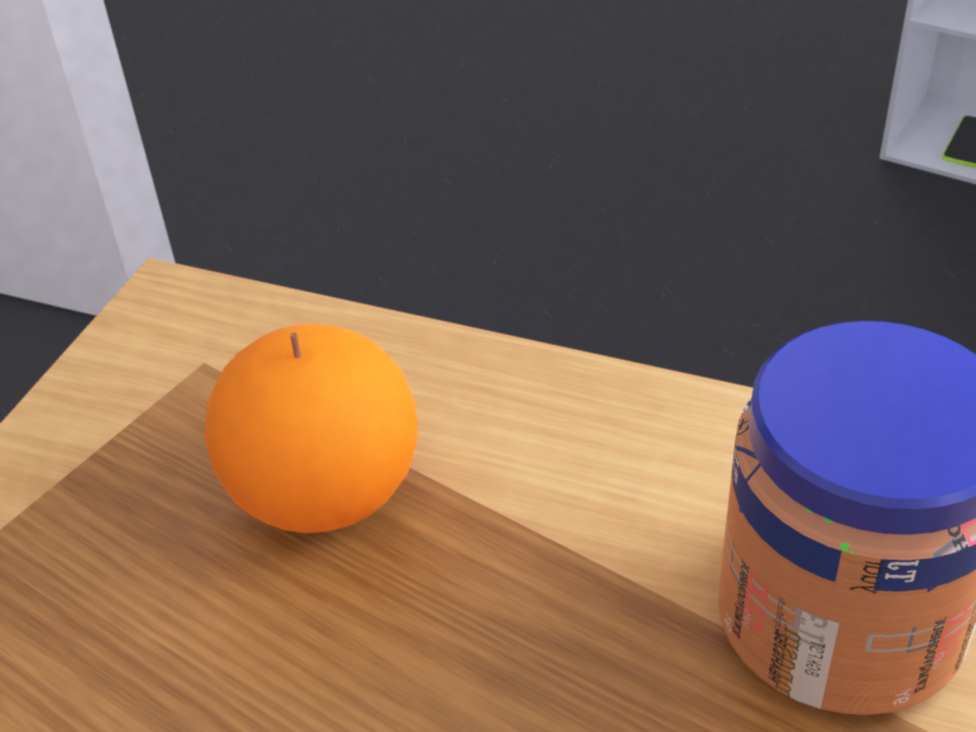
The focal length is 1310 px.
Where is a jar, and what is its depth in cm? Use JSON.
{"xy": [855, 518], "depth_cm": 36.7}
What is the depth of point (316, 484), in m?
0.456
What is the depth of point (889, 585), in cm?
37.8
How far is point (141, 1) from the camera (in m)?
2.748
